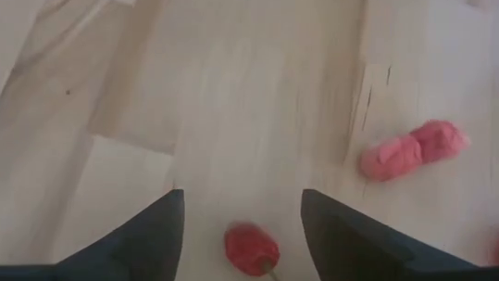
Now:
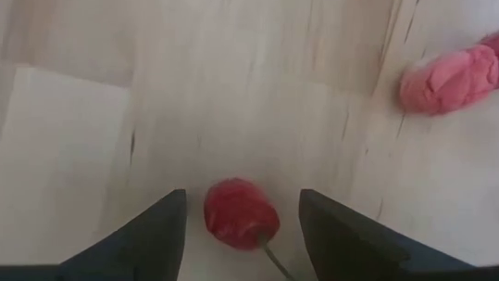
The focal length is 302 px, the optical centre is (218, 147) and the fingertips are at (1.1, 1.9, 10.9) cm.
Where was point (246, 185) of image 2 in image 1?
[255, 227]
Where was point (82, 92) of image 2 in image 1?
[139, 157]
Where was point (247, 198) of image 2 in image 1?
[255, 236]
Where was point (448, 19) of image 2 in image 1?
[389, 115]
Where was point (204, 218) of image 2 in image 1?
[224, 249]
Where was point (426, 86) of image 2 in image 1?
[376, 160]
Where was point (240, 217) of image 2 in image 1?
[250, 250]
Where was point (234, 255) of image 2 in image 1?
[247, 280]
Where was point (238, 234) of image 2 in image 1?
[249, 262]
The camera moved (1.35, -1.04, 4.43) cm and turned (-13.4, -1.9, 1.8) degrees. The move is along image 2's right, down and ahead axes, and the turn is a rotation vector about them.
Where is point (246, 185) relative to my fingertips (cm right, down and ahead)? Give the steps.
Match in image 1: (255, 227)
Lens distortion: small
With the camera's turn undone = (255, 227) rotated by (13.4, 1.9, -1.8) degrees = (265, 153)
Shift in y = 153 - 185 = -32 px
Pixels from centre = 153 - 147 = 6 px
Depth = (focal length × move down - pixels from centre × move ahead) / shift = (302 × (-1.04) - 6 × 4.43) / (-32) = (-314.08 - 26.58) / (-32) = -340.66 / (-32) = 10.6 cm
Right of the camera = (x - centre x) × depth / focal length = (246 - 218) × 10.6 / 302 = 1.0 cm
Down from the camera = (y - centre y) × depth / focal length = (185 - 147) × 10.6 / 302 = 1.3 cm
From the fingertips = (right, down, depth) - fingertips = (1.0, 1.3, 10.6) - (1.1, 1.9, 10.9) = (-0.1, -0.6, -0.3) cm
Is that point where the fingertips would close? yes
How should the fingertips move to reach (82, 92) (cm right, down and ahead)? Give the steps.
Match in image 1: (139, 157)
Lens distortion: small
With the camera's turn undone = (139, 157) rotated by (13.4, 1.9, -1.8) degrees = (148, 88)
Shift in x = 148 - 82 = 66 px
Pixels from centre = 148 - 218 = -70 px
Depth = (focal length × move right - pixels from centre × move ahead) / shift = (302 × 1.35 - (-70) × 4.43) / 66 = (407.7 - (-310.1)) / 66 = 717.8 / 66 = 10.9 cm
Right of the camera = (x - centre x) × depth / focal length = (82 - 218) × 10.9 / 302 = -4.9 cm
Down from the camera = (y - centre y) × depth / focal length = (92 - 147) × 10.9 / 302 = -2.0 cm
From the fingertips = (right, down, depth) - fingertips = (-4.9, -2.0, 10.9) - (1.1, 1.9, 10.9) = (-6.0, -3.9, 0.0) cm
Is that point where the fingertips would close? no
